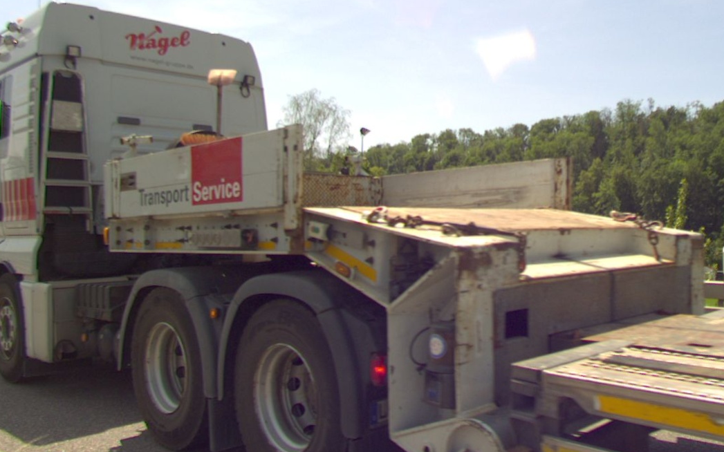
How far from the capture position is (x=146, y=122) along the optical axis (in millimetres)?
5725

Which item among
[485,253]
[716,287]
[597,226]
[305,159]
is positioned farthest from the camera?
[305,159]

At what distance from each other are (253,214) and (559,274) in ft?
12.9

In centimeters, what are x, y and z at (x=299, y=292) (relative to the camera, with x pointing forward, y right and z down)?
(620, -53, 56)

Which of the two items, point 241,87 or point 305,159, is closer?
point 305,159

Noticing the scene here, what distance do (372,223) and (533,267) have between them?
1.00 m

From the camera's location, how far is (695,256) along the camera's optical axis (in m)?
2.22

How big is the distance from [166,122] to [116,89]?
49cm

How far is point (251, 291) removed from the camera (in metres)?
6.26

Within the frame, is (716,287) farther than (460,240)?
No

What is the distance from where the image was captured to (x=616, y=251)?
2.44m

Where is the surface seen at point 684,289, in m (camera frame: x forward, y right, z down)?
(2.14, 1.06, 0.21)

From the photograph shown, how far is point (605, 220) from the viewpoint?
7.72ft

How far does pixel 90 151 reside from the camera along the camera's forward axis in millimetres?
5580

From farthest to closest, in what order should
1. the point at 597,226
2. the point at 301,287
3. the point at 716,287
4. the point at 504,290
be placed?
the point at 301,287, the point at 504,290, the point at 597,226, the point at 716,287

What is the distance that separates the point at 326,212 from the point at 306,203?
0.37 feet

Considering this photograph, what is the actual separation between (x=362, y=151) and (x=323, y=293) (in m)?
3.04

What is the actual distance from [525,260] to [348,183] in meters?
1.04

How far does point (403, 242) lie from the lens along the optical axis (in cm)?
308

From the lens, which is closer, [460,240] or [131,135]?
[460,240]

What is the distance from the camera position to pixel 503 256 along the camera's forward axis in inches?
103

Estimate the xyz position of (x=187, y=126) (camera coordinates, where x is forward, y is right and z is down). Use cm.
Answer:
(609, -144, -82)

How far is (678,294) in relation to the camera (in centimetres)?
226
